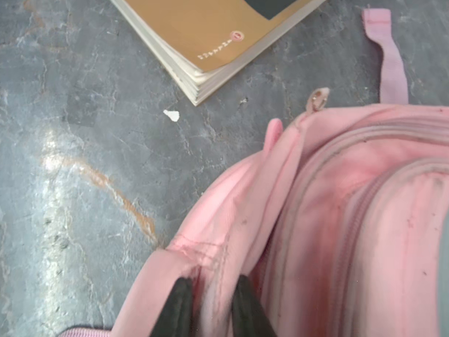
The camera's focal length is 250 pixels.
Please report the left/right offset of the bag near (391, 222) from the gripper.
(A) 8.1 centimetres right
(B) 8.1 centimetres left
(A) 8.1 centimetres right
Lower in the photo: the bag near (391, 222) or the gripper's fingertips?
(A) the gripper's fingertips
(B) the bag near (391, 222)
(A) the gripper's fingertips
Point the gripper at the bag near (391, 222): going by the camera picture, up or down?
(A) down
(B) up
(B) up
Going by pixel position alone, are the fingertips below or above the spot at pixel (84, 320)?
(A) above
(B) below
(A) above
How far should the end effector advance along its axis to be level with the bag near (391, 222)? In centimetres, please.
2.0 centimetres.
